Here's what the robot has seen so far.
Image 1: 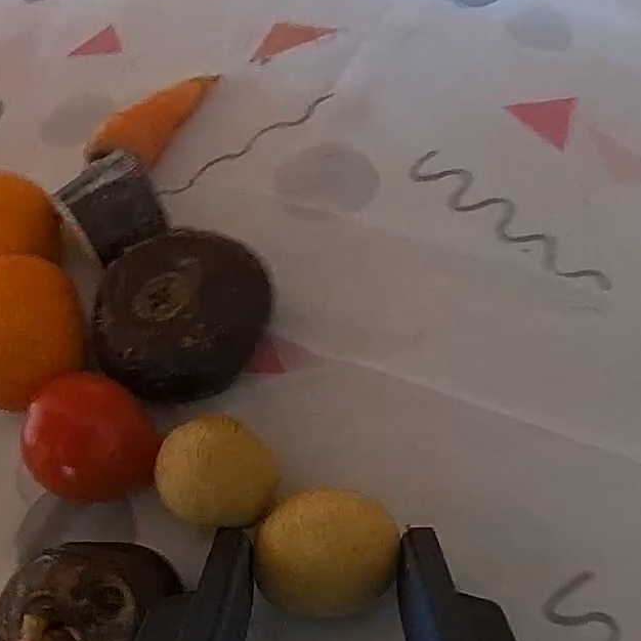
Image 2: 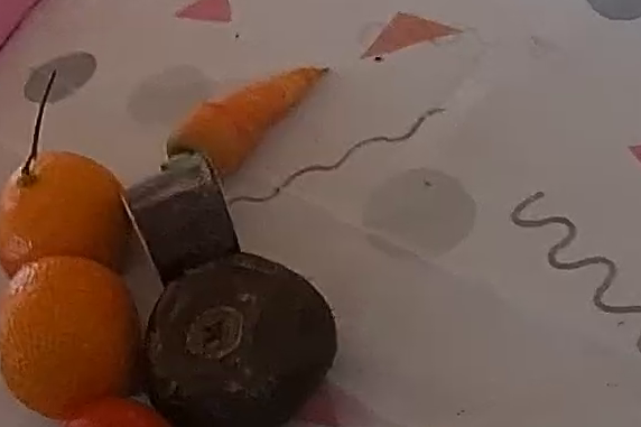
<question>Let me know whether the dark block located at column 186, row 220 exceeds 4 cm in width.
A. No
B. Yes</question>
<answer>A. No</answer>
